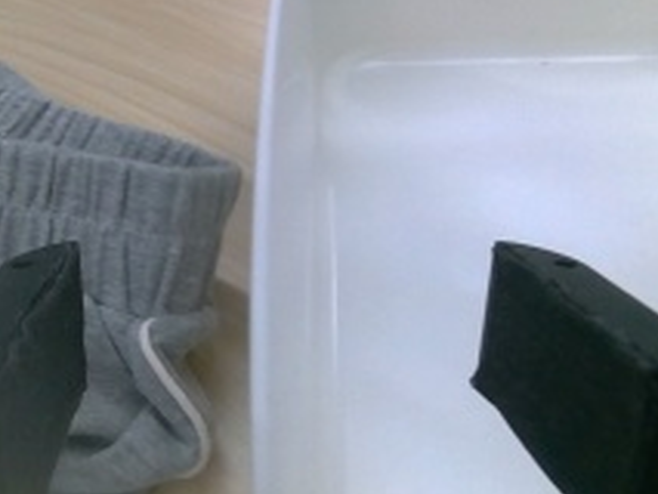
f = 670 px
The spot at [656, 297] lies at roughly 23.5 cm from the camera.
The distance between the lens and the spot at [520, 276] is 9.6 cm.
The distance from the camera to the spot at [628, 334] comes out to 7.9 cm.
